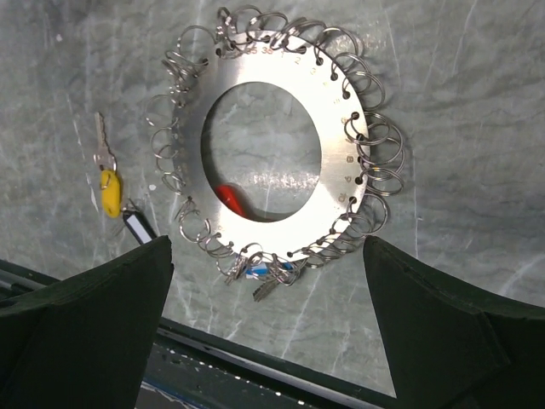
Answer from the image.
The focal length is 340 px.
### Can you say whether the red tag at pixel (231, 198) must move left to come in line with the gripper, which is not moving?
Nope.

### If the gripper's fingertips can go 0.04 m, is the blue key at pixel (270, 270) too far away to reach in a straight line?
Yep.

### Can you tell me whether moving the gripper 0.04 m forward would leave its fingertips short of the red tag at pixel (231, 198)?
Yep.

